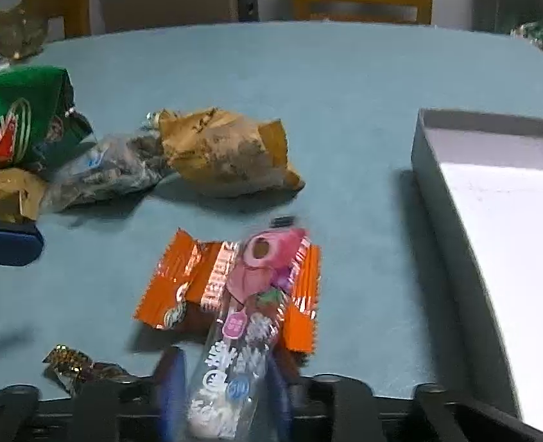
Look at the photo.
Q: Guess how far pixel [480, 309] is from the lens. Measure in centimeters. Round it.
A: 16
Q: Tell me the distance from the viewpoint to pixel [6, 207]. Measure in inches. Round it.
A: 10
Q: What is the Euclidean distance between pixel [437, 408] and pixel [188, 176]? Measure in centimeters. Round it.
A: 22
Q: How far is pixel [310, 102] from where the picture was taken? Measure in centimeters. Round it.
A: 41
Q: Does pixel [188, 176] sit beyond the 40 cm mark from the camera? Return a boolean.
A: false
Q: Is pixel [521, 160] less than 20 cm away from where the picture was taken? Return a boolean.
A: false
